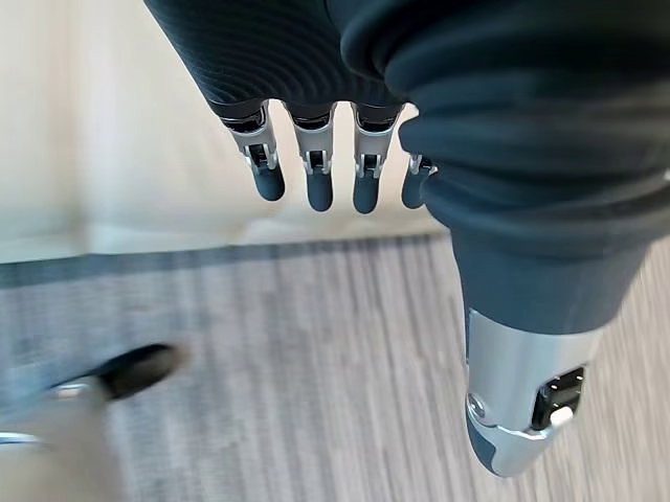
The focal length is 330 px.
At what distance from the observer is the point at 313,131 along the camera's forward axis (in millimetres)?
147

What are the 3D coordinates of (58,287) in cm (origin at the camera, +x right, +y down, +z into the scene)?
(-42.8, 2.6, 49.5)

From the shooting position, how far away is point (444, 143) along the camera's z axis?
0.055 metres

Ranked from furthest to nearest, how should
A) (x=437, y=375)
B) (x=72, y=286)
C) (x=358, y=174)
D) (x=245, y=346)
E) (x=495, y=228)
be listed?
1. (x=437, y=375)
2. (x=245, y=346)
3. (x=72, y=286)
4. (x=358, y=174)
5. (x=495, y=228)

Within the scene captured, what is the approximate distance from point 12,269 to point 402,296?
30.50 inches

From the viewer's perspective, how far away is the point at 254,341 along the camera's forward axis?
2.123ft

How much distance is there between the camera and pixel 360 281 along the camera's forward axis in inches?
32.06

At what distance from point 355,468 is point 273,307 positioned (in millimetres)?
417

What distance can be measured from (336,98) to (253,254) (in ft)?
1.990

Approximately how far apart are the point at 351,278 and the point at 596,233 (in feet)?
2.458

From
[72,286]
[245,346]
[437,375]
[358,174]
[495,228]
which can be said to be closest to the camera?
[495,228]

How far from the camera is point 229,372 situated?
614 millimetres

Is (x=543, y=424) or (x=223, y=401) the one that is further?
(x=223, y=401)

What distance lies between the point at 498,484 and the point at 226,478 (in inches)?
37.69

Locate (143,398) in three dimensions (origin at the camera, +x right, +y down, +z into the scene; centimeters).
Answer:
(-32.1, 21.0, 53.3)

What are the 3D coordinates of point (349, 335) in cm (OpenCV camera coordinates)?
(1.8, 15.6, 77.6)

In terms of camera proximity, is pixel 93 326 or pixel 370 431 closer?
pixel 93 326

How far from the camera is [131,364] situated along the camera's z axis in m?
0.530

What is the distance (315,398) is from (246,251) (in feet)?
1.138

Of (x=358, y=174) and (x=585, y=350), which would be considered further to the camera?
(x=358, y=174)

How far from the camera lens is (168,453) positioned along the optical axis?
1.782ft

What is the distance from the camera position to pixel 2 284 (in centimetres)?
45.9

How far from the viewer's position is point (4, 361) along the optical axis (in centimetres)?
44.4
